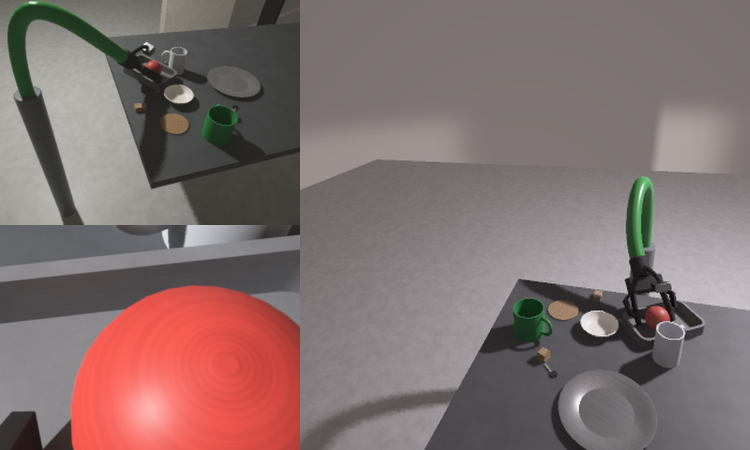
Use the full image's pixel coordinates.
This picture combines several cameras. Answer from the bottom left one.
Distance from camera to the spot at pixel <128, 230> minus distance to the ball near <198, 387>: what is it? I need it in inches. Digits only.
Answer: 3.0
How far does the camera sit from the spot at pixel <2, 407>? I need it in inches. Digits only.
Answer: 4.3
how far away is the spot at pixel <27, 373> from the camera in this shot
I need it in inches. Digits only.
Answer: 4.6
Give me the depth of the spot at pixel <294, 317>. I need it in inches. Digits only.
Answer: 5.1
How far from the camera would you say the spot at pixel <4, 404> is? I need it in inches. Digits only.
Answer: 4.3
